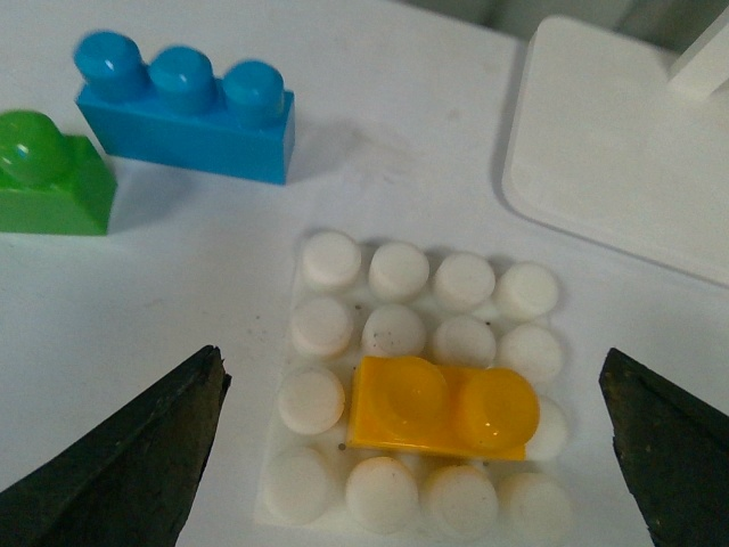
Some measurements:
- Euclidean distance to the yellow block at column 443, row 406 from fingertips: 5.9 cm.
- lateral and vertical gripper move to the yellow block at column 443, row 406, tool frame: Right by 1.7 cm / down by 4.6 cm.
